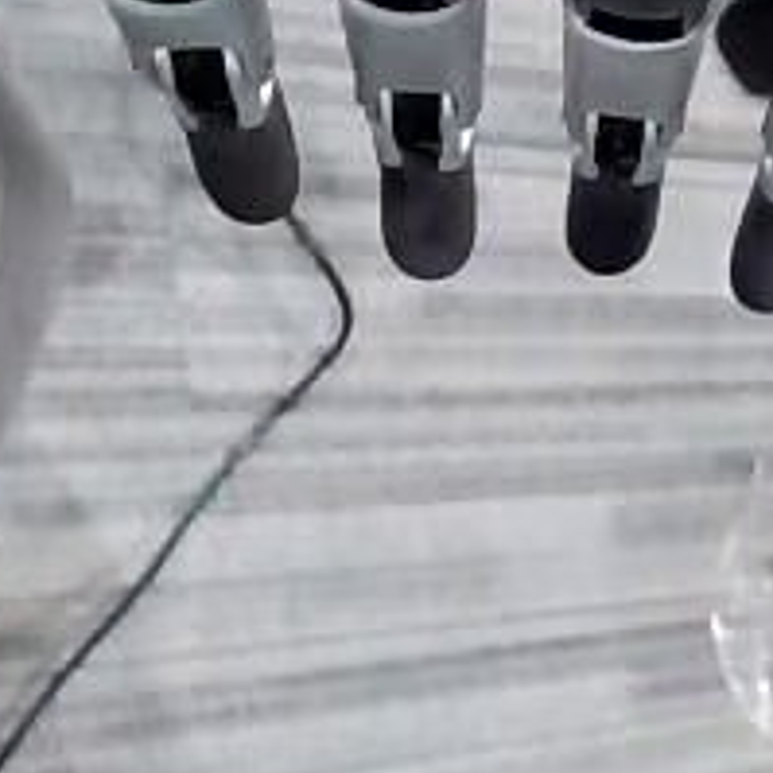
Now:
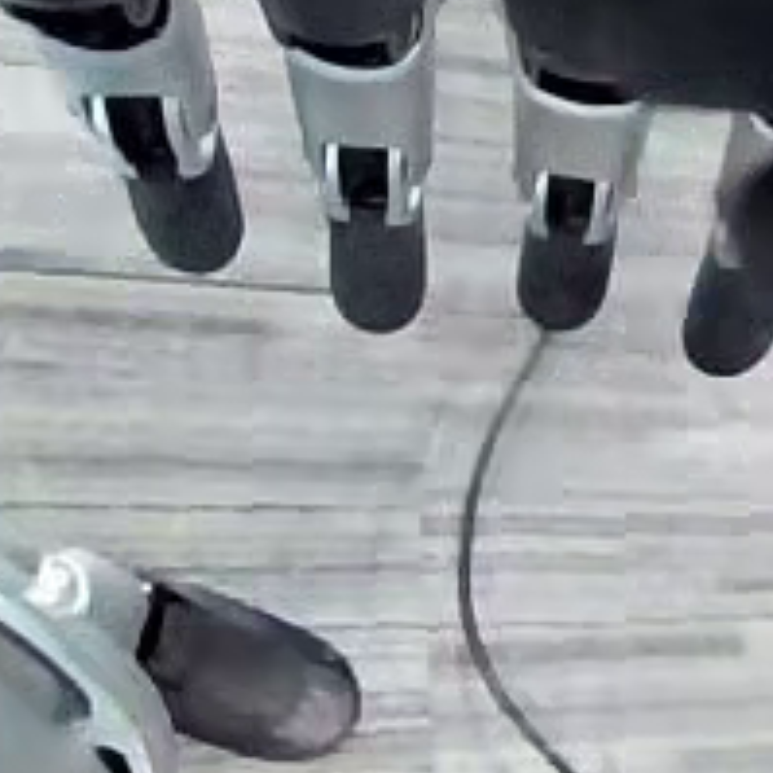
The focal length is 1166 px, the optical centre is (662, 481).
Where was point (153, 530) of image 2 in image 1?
out of view
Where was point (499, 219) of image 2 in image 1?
out of view
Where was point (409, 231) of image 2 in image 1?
on the gripper
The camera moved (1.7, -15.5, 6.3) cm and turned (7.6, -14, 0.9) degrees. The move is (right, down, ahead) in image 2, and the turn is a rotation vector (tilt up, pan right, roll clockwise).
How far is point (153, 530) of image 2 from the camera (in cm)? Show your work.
Match in image 1: out of view, so can't triangulate
Depth by eye ≈ 57.5 cm
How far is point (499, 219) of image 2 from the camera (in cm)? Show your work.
Match in image 1: out of view, so can't triangulate
Depth by eye ≈ 66.4 cm
